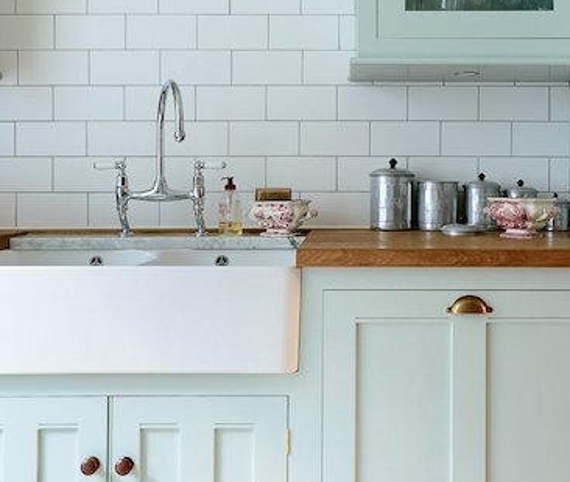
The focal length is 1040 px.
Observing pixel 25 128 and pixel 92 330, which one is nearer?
pixel 92 330

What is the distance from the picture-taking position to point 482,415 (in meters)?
2.14

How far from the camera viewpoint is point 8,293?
2.07 m

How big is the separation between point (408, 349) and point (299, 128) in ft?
2.85

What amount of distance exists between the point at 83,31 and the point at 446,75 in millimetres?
984

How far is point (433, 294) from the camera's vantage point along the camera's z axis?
2.12m

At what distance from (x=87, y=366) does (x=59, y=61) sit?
1031 millimetres

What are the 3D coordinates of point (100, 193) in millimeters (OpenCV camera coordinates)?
(-501, -132, 2830)

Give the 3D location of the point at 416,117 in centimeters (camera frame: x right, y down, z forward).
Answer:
(36, -34, 280)

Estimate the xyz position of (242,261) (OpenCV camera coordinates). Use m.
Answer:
(-0.10, 0.05, 2.53)

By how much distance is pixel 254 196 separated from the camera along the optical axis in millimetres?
2762

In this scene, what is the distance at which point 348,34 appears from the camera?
9.10ft

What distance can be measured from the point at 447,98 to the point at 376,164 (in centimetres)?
26

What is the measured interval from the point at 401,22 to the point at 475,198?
0.52 metres

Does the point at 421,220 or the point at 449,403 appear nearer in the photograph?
the point at 449,403

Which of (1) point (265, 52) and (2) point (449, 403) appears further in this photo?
(1) point (265, 52)

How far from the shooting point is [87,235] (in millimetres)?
2633

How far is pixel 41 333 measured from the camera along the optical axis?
2.08 meters

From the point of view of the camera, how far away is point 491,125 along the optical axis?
2793 millimetres

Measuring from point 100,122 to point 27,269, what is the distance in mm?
837

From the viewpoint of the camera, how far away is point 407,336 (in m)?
2.14
